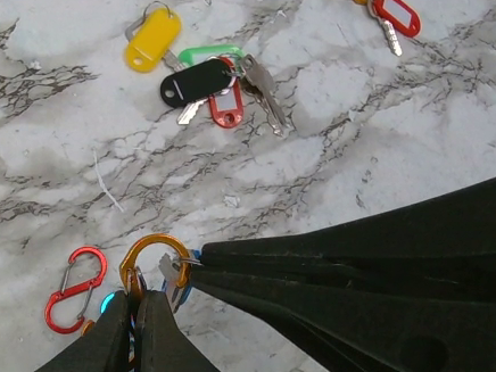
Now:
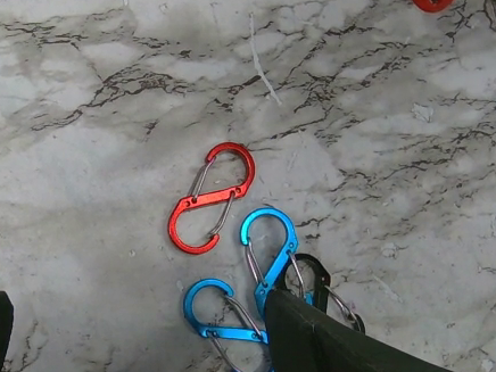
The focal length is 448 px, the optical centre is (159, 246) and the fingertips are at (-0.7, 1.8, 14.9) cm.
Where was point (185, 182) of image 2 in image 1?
[55, 280]
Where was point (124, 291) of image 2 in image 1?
[17, 369]
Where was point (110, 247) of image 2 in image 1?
[3, 337]
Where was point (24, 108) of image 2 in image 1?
out of view
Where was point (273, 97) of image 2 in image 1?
[117, 206]
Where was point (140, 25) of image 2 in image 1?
[9, 168]
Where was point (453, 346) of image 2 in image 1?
[276, 371]
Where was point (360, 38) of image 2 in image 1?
[178, 153]
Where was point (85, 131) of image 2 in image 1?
out of view
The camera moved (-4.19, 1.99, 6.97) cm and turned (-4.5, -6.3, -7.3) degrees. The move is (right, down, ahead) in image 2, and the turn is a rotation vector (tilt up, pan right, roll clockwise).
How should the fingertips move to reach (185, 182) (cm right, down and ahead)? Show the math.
Match in image 1: (55, 280)
Lens distortion: small
Corrected for the turn = (55, 280) rotated by (4.5, 6.3, 7.3) degrees = (105, 234)
Parallax in x = 105 - 185 = -80 px
Pixels from centre = 105 - 159 = -54 px
Depth = (focal length * move right - pixels from centre * move ahead) / parallax = (448 * (-4.19) - (-54) * 6.97) / (-80) = (-1877.12 - (-376.38)) / (-80) = -1500.74 / (-80) = 18.8 cm
Right of the camera = (x - centre x) * depth / focal length = (185 - 159) * 18.8 / 448 = 1.1 cm
Down from the camera = (y - centre y) * depth / focal length = (182 - 246) * 18.8 / 448 = -2.7 cm
Offset = (right, down, depth) - fingertips = (1.1, -2.7, 18.8) - (-0.7, 1.8, 14.9) = (1.8, -4.5, 3.9) cm
Is that point where the fingertips would close? no
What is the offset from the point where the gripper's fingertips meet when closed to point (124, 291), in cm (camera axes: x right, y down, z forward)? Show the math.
Match in image 1: (17, 369)
Lens distortion: small
Corrected for the turn = (17, 369) rotated by (4.5, 6.3, 7.3) degrees = (60, 314)
Parallax in x = 60 - 124 = -64 px
Pixels from centre = 60 - 159 = -99 px
Depth = (focal length * move right - pixels from centre * move ahead) / parallax = (448 * (-4.19) - (-99) * 6.97) / (-64) = (-1877.12 - (-690.03)) / (-64) = -1187.09 / (-64) = 18.5 cm
Right of the camera = (x - centre x) * depth / focal length = (124 - 159) * 18.5 / 448 = -1.4 cm
Down from the camera = (y - centre y) * depth / focal length = (291 - 246) * 18.5 / 448 = 1.9 cm
Offset = (right, down, depth) - fingertips = (-1.4, 1.9, 18.5) - (-0.7, 1.8, 14.9) = (-0.7, 0.1, 3.6) cm
Is that point where the fingertips would close? no
